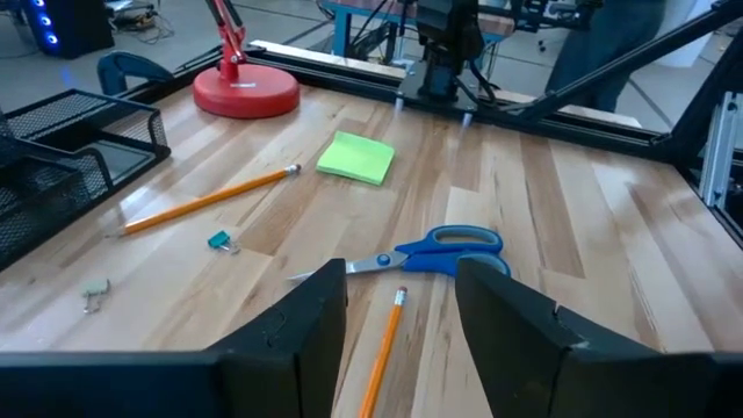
Left or right of the claw is the organizer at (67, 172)?
Answer:
left
What 3D move, in the hand's own frame, puts the fingertips on the pencil at (380, 364)? [mm] Digits only. Use signs: + is right and up and forward.
Answer:
-6, -121, 100
Does the scissors appear on the left or right relative to the tool tip?
Answer:
right
